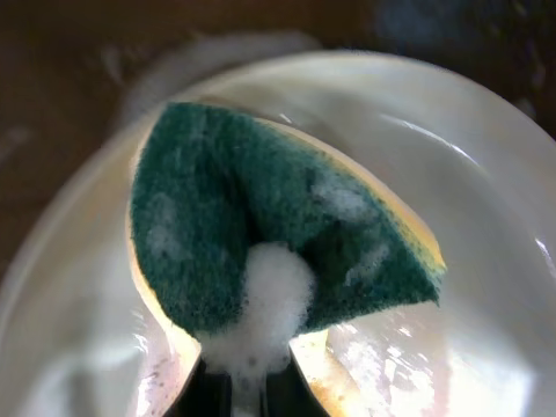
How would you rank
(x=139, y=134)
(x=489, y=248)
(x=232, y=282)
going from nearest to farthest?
(x=232, y=282) → (x=139, y=134) → (x=489, y=248)

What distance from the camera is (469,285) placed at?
13.3 centimetres

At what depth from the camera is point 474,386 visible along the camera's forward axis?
133 mm

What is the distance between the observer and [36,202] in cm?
9.6

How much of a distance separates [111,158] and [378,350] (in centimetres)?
10.2

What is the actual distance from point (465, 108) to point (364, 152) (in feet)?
0.129

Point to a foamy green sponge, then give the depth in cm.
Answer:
(261,220), 8.6 cm

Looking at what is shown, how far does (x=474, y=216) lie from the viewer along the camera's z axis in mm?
133

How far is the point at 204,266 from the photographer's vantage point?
82 mm

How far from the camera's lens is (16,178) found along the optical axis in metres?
0.095

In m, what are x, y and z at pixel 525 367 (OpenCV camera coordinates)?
(0.087, 0.056, 0.138)

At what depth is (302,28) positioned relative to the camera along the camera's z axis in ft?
0.383

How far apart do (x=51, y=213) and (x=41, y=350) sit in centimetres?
3.8

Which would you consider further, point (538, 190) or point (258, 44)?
point (538, 190)

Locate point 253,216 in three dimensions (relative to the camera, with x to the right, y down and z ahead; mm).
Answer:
(-6, 2, 86)

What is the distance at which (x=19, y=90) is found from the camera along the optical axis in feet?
0.311

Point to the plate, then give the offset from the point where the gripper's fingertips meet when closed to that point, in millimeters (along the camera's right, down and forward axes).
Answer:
[504,209], offset (87, -34, 41)

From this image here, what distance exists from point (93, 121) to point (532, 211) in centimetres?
14.9

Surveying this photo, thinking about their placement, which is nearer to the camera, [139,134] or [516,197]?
[139,134]
